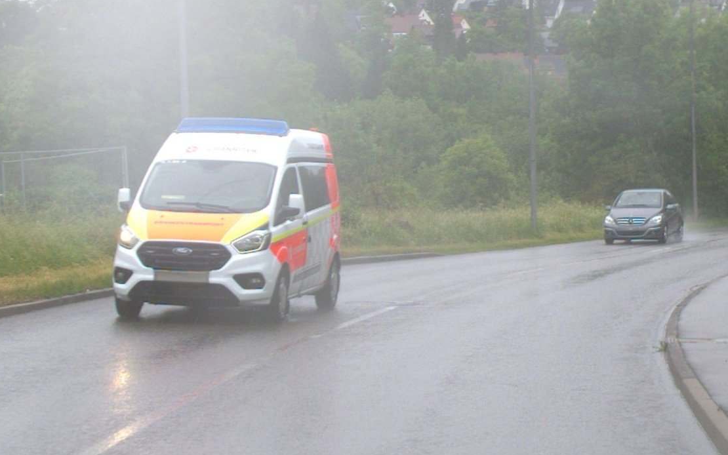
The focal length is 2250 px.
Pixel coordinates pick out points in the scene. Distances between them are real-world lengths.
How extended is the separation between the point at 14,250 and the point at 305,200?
5318mm

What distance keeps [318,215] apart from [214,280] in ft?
5.49

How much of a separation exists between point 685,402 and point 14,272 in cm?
1408

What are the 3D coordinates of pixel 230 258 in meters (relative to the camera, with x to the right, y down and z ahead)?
(-1.55, 0.36, 26.08)

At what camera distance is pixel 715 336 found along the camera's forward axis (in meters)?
24.1

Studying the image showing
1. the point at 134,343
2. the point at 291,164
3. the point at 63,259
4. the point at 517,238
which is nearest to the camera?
the point at 134,343

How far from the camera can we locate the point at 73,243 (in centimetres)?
3252

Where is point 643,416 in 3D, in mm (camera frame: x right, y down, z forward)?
(2039, 1371, 16380)

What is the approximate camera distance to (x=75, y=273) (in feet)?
101

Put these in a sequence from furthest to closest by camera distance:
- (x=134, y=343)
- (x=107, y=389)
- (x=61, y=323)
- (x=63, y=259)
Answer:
(x=63, y=259) → (x=61, y=323) → (x=134, y=343) → (x=107, y=389)

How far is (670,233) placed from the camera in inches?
2563

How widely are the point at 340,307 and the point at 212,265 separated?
235 cm

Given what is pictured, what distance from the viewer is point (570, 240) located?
64.5 meters

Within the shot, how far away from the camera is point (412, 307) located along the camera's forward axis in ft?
97.5

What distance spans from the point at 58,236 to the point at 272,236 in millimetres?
6803

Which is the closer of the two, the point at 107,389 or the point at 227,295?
the point at 107,389

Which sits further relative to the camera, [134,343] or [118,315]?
[118,315]

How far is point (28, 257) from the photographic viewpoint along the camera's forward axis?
30343mm

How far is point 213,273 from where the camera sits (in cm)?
2578

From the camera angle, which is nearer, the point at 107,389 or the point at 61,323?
the point at 107,389

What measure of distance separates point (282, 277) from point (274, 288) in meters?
0.16

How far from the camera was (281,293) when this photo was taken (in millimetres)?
26020

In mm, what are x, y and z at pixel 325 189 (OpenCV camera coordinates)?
(-475, -465, 27727)
